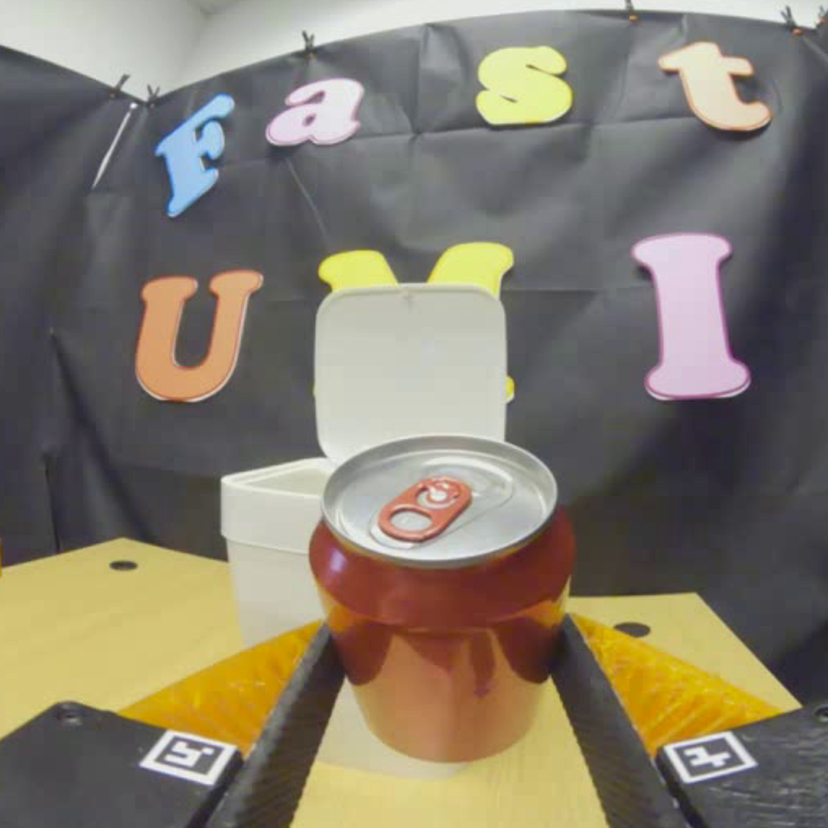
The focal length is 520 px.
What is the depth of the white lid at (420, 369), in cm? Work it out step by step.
Actual span ~ 19.3 cm
Opposite edges: (315, 376), (505, 365)
Span in pixels = sqrt((505 - 315)**2 + (376 - 365)**2) = 190 px
Depth = focal length * actual span / span in pixels = 520 * 19.3 / 190 = 52.8 cm
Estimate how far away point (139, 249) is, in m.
1.023
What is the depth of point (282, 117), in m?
0.970
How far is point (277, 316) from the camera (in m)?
0.933
